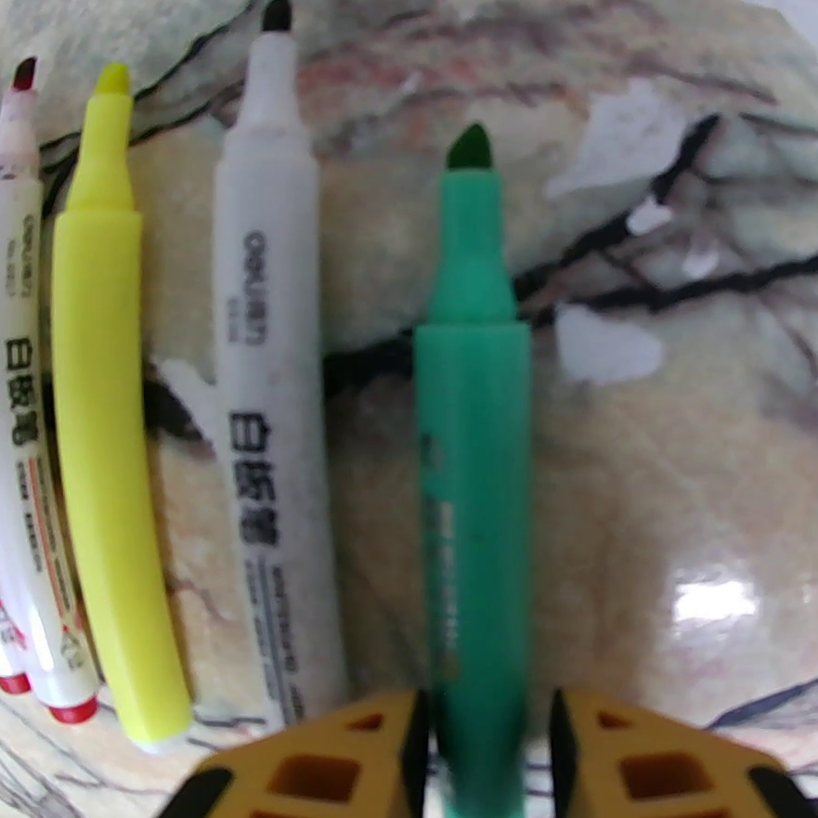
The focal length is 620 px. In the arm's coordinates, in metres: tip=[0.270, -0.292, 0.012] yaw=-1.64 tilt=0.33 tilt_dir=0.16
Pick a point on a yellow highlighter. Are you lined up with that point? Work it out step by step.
Yellow highlighter: pixel (97, 231)
Going straight down, the gripper lands at: (459, 691)
Gap right in the image: about -0.053 m
Gap up in the image: about 0.072 m
Image right, in the arm's axes = (cos(yaw), sin(yaw)) = (cos(-1.64), sin(-1.64)) = (-0.069, -0.998)
Image up, in the arm's axes = (-sin(yaw), cos(yaw)) = (0.998, -0.069)
Move = gap right * image right + gap up * image up = -0.053 * (-0.069, -0.998) + 0.072 * (0.998, -0.069) = (0.076, 0.048) m
Target = tip + move = (0.270, -0.292) + (0.076, 0.048) = (0.346, -0.244) m
Length of the move = sqrt(0.076^2 + 0.048^2) = 0.090 m
Lined up (within 0.02 m)? 0.090 >= 0.02, so no
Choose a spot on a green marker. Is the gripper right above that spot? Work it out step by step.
Green marker: pixel (473, 353)
Going straight down, the gripper lands at: (459, 691)
Gap right in the image: about 0.002 m
Gap up in the image: about 0.053 m
Image right, in the arm's axes = (cos(yaw), sin(yaw)) = (cos(-1.64), sin(-1.64)) = (-0.069, -0.998)
Image up, in the arm's axes = (-sin(yaw), cos(yaw)) = (0.998, -0.069)
Move = gap right * image right + gap up * image up = 0.002 * (-0.069, -0.998) + 0.053 * (0.998, -0.069) = (0.053, -0.006) m
Target = tip + move = (0.270, -0.292) + (0.053, -0.006) = (0.323, -0.298) m
Length of the move = sqrt(0.053^2 + (-0.006)^2) = 0.053 m
Lined up (within 0.02 m)? 0.053 >= 0.02, so no
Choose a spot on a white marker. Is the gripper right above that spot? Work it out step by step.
White marker: pixel (266, 178)
Going straight down, the gripper lands at: (459, 691)
Gap right in the image: about -0.024 m
Gap up in the image: about 0.076 m
Image right, in the arm's axes = (cos(yaw), sin(yaw)) = (cos(-1.64), sin(-1.64)) = (-0.069, -0.998)
Image up, in the arm's axes = (-sin(yaw), cos(yaw)) = (0.998, -0.069)
Move = gap right * image right + gap up * image up = -0.024 * (-0.069, -0.998) + 0.076 * (0.998, -0.069) = (0.078, 0.019) m
Target = tip + move = (0.270, -0.292) + (0.078, 0.019) = (0.348, -0.273) m
Length of the move = sqrt(0.078^2 + 0.019^2) = 0.080 m
Lined up (within 0.02 m)? 0.080 >= 0.02, so no
